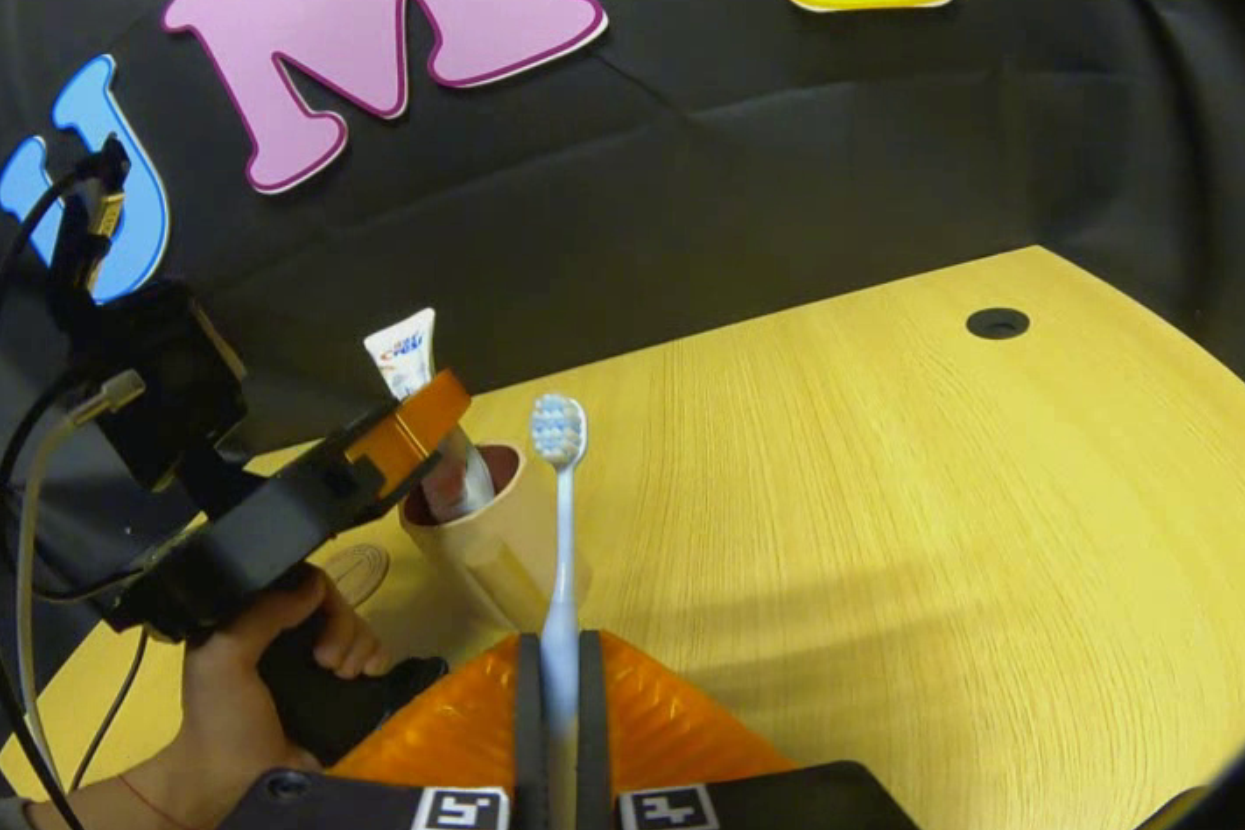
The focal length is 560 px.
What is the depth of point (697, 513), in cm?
32.2
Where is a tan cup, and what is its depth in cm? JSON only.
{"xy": [491, 552], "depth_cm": 22.2}
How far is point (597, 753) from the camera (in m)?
0.081
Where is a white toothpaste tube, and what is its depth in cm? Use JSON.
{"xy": [459, 487], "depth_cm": 25.0}
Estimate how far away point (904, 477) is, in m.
0.264
